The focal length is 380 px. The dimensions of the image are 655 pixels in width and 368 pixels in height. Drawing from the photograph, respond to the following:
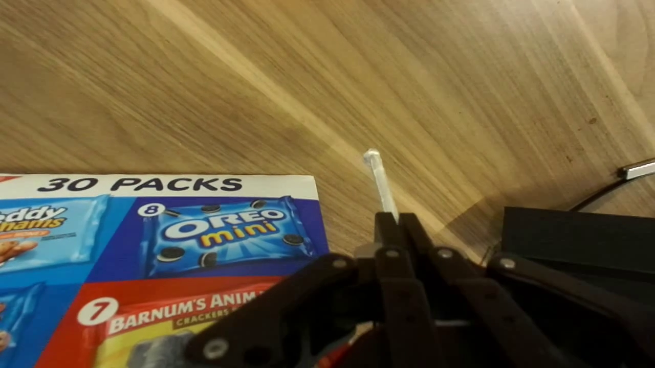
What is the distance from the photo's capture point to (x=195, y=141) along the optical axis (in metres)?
0.27

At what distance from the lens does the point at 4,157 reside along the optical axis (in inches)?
10.45

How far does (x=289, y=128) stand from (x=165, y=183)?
0.318ft

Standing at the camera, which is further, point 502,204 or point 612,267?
point 502,204

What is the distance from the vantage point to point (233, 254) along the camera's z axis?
203 millimetres

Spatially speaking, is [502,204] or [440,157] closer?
[440,157]

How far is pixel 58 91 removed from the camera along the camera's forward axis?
0.808 ft

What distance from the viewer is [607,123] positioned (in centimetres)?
29.7

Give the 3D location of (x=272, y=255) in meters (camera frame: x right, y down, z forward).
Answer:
(-0.031, 0.038, 0.204)

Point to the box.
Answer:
(154, 261)

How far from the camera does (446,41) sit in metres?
0.25

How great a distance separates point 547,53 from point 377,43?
122 mm

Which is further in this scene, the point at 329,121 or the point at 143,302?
the point at 329,121

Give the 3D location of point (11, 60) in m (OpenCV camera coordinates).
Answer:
(-0.198, -0.078, 0.234)

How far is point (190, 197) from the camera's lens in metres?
0.25

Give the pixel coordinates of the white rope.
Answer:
(382, 182)

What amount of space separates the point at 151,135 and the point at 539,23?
0.916 ft

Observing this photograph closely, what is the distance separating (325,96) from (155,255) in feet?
0.49

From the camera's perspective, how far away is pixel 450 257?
126 mm
